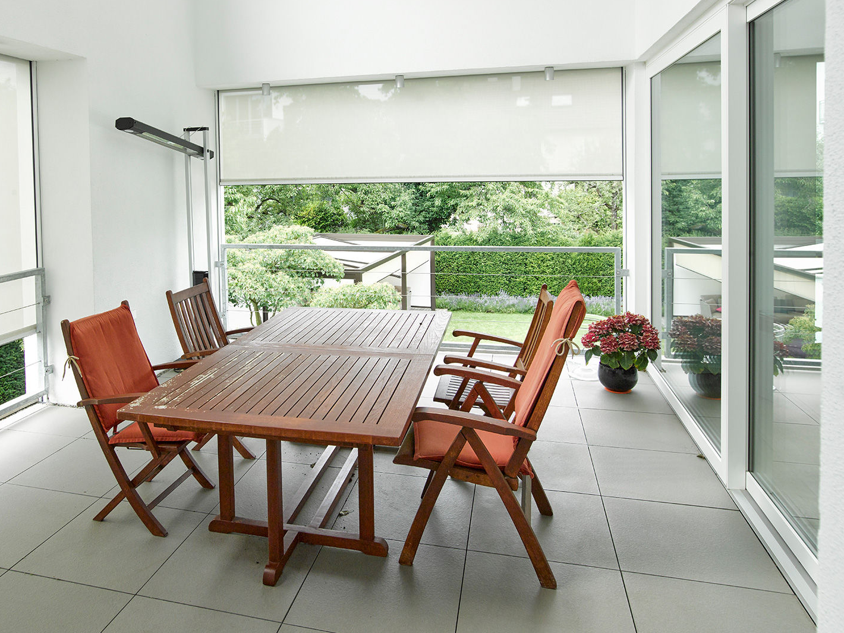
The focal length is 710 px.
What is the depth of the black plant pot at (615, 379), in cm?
495.7
